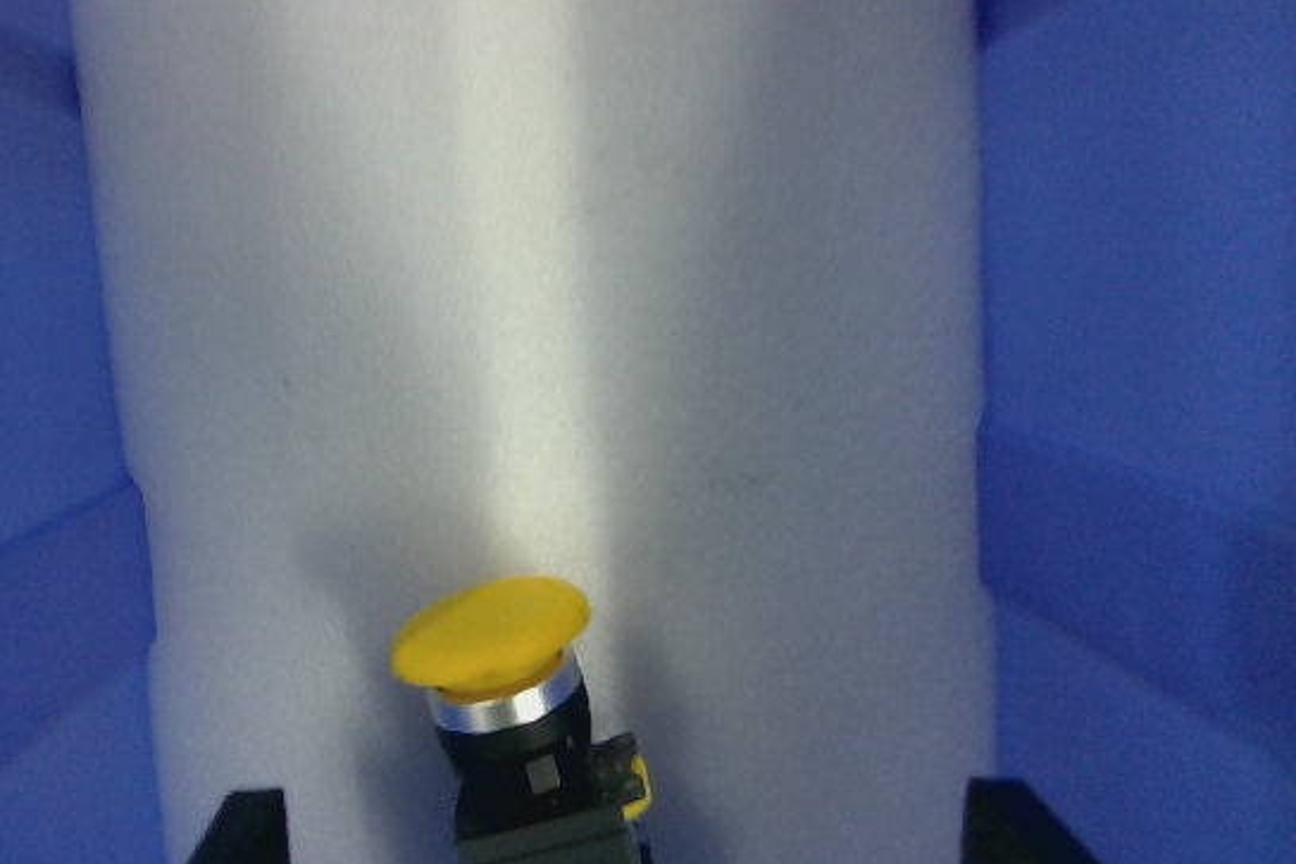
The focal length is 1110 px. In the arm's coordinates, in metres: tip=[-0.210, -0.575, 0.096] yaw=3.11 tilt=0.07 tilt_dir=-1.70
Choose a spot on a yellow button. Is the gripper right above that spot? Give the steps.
Yellow button: pixel (499, 650)
Going straight down, the gripper lands at: (595, 676)
Error right in the image ≈ -0.018 m
Error up in the image ≈ 0.012 m
Image right, in the arm's axes = (cos(yaw), sin(yaw)) = (cos(3.11), sin(3.11)) = (-1.000, 0.032)
Image up, in the arm's axes = (-sin(yaw), cos(yaw)) = (-0.032, -1.000)
Move = error right · image right + error up · image up = -0.018 · (-1.000, 0.032) + 0.012 · (-0.032, -1.000) = (0.018, -0.013) m
Goal = tip + move = (-0.210, -0.575) + (0.018, -0.013) = (-0.192, -0.588) m
Length of the move = √(0.018² + (-0.013)²) = 0.022 m
Lined up (within 0.02 m)? 0.022 ≥ 0.02, so no
